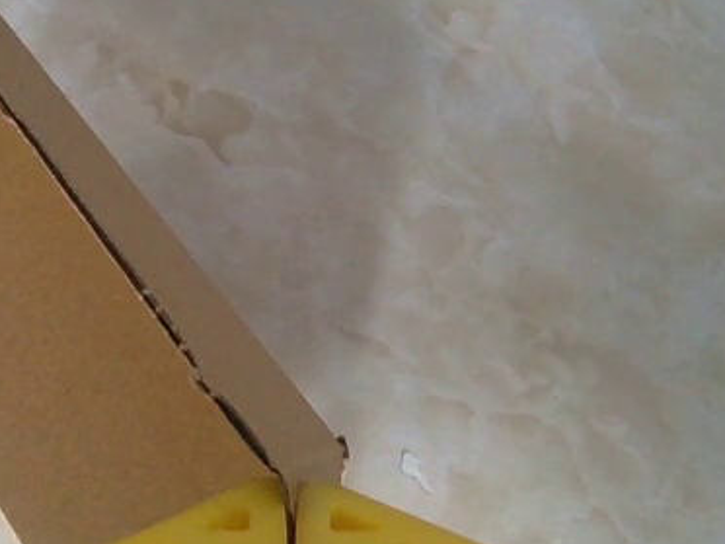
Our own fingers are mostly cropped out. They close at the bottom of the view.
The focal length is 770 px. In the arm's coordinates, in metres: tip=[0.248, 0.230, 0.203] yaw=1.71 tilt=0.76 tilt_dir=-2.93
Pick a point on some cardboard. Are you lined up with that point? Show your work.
Cardboard: at (100, 385)
Going straight down, the gripper lands at: (317, 491)
Gap right in the image: about -0.034 m
Gap up in the image: about 0.021 m
Image right, in the arm's axes = (cos(yaw), sin(yaw)) = (cos(1.71), sin(1.71)) = (-0.139, 0.990)
Image up, in the arm's axes = (-sin(yaw), cos(yaw)) = (-0.990, -0.139)
Move = gap right * image right + gap up * image up = -0.034 * (-0.139, 0.990) + 0.021 * (-0.990, -0.139) = (-0.016, -0.037) m
Goal = tip + move = (0.248, 0.230) + (-0.016, -0.037) = (0.232, 0.193) m
Length of the move = sqrt((-0.016)^2 + (-0.037)^2) = 0.040 m
Lined up (within 0.02 m)? 0.040 >= 0.02, so no
